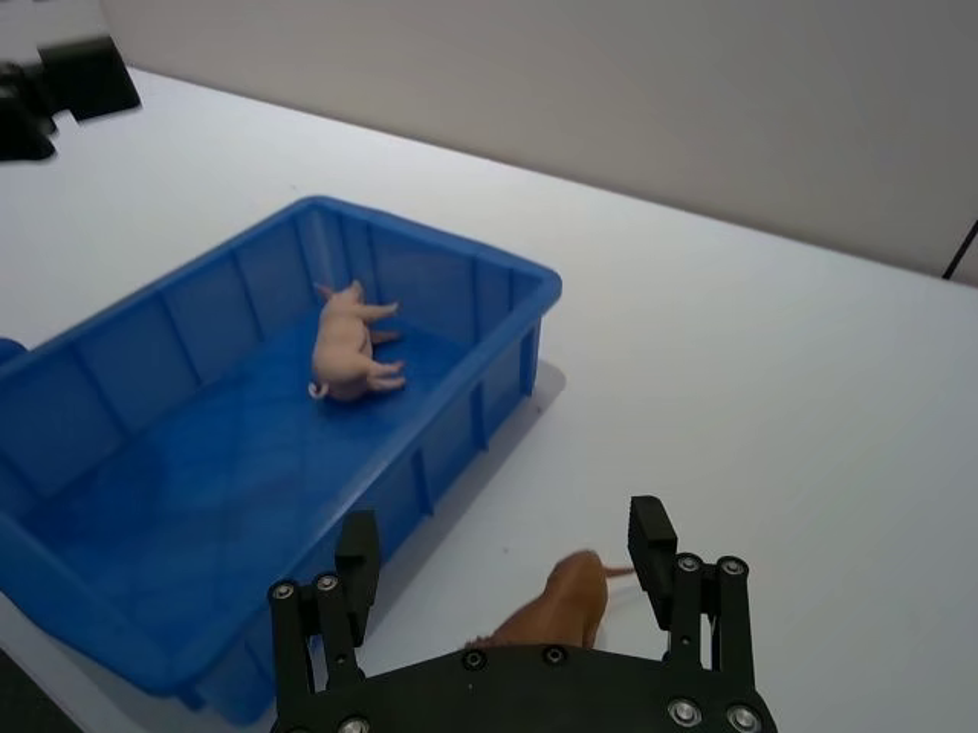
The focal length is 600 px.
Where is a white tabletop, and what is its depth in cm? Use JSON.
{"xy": [764, 382], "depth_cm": 35.3}
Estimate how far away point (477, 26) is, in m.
0.519
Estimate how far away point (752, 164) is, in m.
0.463
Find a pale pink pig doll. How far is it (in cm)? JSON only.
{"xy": [349, 338], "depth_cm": 33.2}
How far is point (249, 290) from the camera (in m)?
0.348
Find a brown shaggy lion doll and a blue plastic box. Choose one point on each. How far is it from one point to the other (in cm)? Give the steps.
Brown shaggy lion doll: pixel (552, 600), depth ≈ 20.4 cm
Blue plastic box: pixel (443, 260), depth ≈ 33.6 cm
Offset in the image plane ≈ 14.7 cm
Depth offset = 33.6 - 20.4 = 13.2 cm
Total distance = √(offset in the image plane² + depth offset²) = √(14.7² + 13.2²) = 19.8 cm
